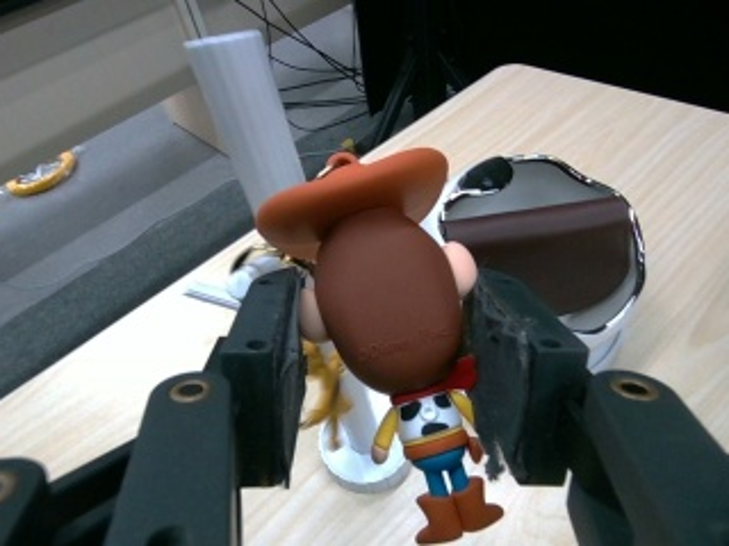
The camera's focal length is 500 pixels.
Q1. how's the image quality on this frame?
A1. Well lit, slightly soft and low-res

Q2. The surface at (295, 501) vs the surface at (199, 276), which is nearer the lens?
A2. The surface at (295, 501), I think.

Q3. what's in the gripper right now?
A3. A cowboy figure keychain

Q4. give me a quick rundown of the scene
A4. Two dark gripper jaws are in the foreground over a light wood table, with a toy between them. Behind are a tall white cylinder on a round base and a silver-rimmed round container with a dark brown item in it. Past the table edge there's a grey floor with loose black cables and a yellow-orange object off to the left.

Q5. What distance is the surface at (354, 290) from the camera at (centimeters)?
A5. I'd say 7.4cm.

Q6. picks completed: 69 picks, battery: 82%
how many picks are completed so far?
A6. 69 picks are completed so far.

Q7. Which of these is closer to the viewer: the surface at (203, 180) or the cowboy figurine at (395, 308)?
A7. the cowboy figurine at (395, 308)

